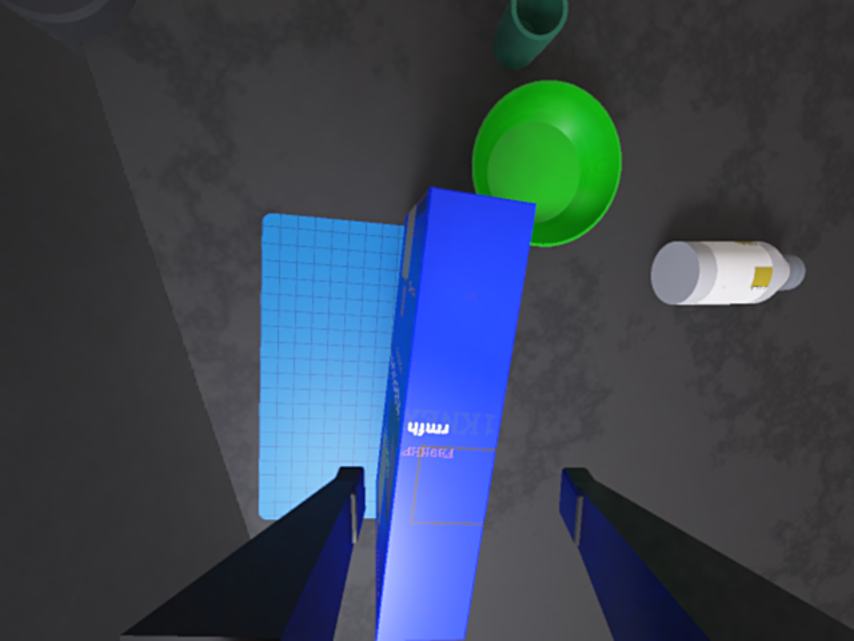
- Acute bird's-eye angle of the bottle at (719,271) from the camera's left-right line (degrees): 0
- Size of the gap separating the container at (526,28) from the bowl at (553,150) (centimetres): 2.0
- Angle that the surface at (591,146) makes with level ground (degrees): 51
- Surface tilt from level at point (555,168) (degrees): 0
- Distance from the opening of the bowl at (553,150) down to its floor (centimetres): 2.5
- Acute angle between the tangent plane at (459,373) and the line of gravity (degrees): 90
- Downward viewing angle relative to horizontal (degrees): 77
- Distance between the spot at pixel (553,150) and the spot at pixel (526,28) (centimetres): 8.8
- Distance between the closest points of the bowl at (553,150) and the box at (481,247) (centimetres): 1.0
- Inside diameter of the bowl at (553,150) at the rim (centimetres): 10.9
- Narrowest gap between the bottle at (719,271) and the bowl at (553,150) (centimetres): 7.1
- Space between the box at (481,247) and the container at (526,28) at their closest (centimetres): 11.9
